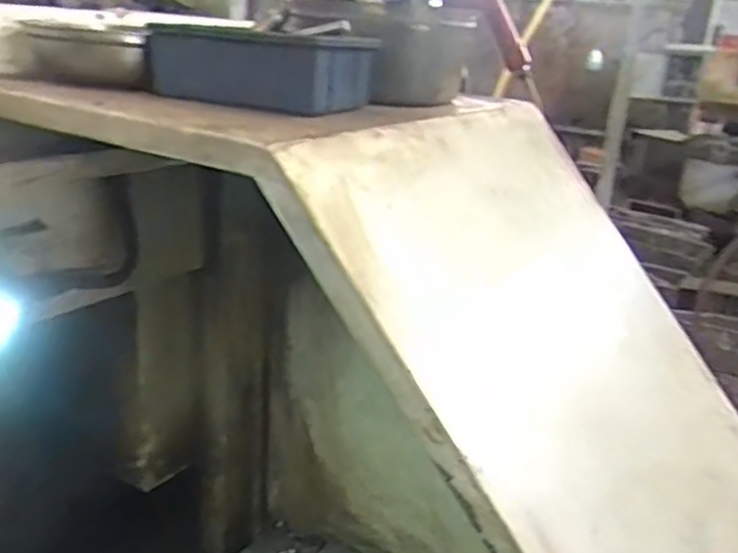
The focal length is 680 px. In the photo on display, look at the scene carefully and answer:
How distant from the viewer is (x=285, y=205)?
0.360 metres

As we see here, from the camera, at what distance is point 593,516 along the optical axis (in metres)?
0.408

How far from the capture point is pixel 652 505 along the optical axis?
1.489 ft

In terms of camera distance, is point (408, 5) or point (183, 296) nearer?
point (408, 5)

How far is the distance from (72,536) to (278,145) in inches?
36.00

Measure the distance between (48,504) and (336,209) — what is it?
0.886 m

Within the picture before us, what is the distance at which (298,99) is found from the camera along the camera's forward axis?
0.467m

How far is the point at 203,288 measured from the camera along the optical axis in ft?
3.011

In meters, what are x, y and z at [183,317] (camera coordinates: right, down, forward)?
(-0.252, 0.057, 0.930)

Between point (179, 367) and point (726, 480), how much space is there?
678 millimetres

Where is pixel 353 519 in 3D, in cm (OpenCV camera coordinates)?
(-2.3, 35.8, 100.3)

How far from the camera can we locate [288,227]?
1.190 ft

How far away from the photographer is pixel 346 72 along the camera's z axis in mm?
497

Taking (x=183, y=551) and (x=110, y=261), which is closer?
(x=110, y=261)

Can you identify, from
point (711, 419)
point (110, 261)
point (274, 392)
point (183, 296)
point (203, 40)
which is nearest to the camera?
point (203, 40)

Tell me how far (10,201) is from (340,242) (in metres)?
0.392

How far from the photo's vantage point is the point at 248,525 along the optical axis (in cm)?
106.5

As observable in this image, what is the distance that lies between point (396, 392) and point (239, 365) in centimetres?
66.8

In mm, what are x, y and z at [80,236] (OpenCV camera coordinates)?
(-299, -42, 707)

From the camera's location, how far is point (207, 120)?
42.1 centimetres

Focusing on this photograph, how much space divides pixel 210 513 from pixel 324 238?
0.815 meters

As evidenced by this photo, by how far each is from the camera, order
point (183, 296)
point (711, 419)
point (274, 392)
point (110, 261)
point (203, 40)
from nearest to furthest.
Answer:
point (203, 40) < point (711, 419) < point (110, 261) < point (183, 296) < point (274, 392)

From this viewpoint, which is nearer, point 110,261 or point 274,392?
point 110,261
